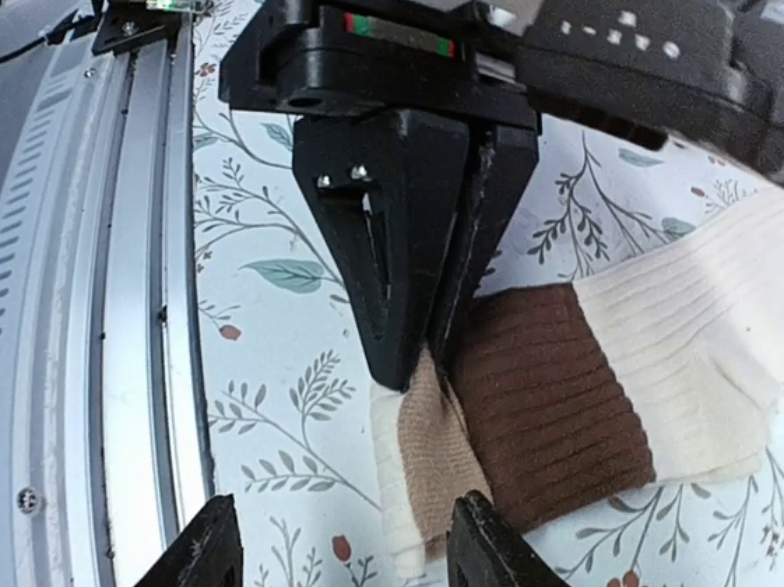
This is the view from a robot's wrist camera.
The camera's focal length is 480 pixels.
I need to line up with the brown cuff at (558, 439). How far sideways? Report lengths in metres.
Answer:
0.064 m right
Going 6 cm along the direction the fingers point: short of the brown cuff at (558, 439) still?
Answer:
no
